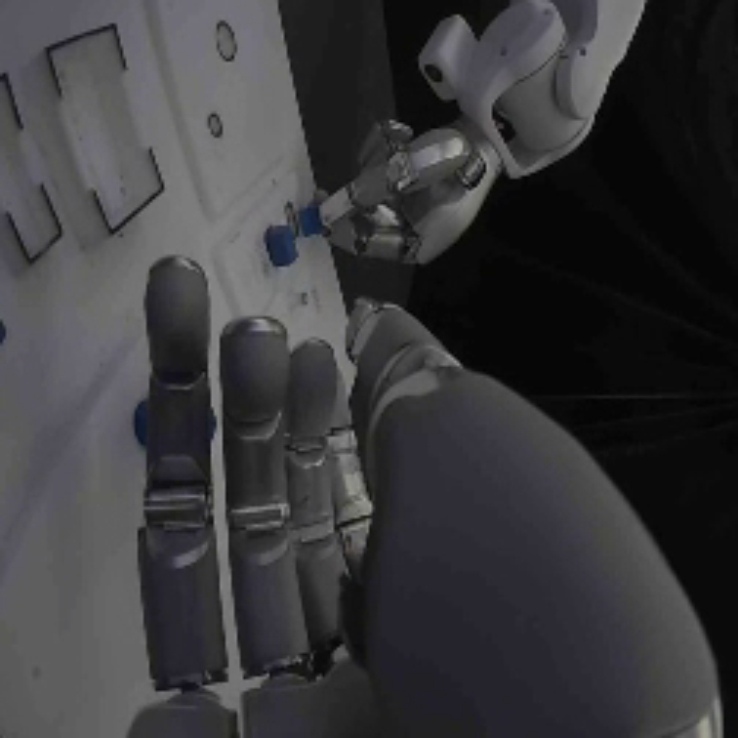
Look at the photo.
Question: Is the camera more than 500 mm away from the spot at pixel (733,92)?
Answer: Yep.

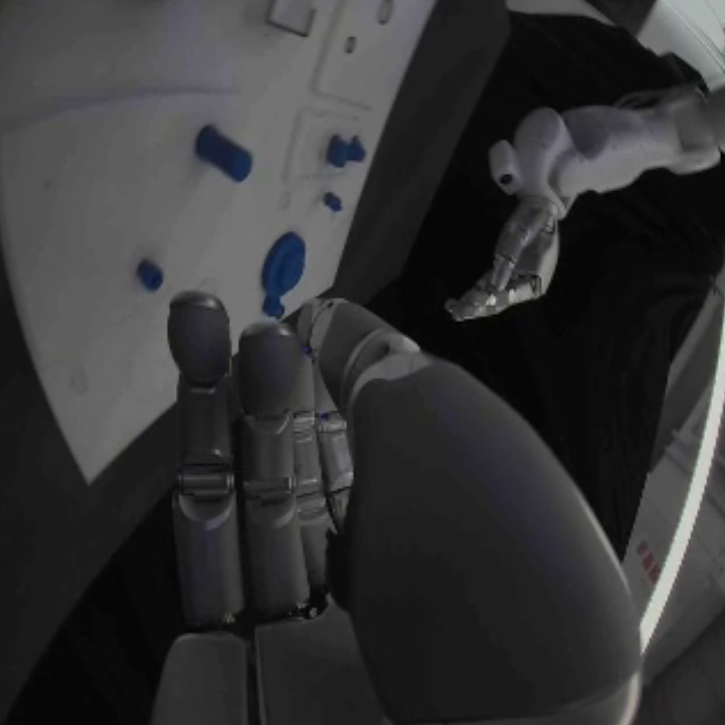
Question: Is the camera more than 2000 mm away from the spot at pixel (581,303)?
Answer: Nope.

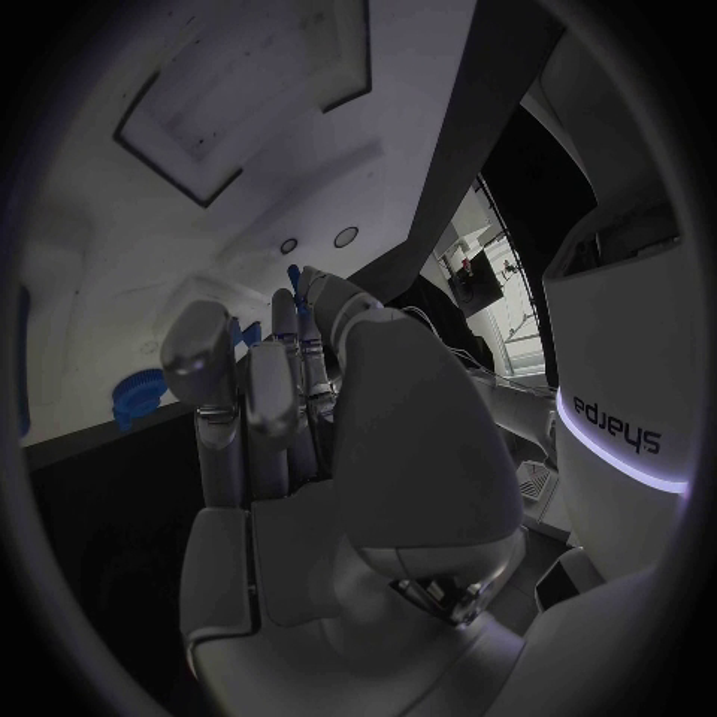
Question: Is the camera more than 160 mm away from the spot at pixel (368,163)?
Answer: Nope.

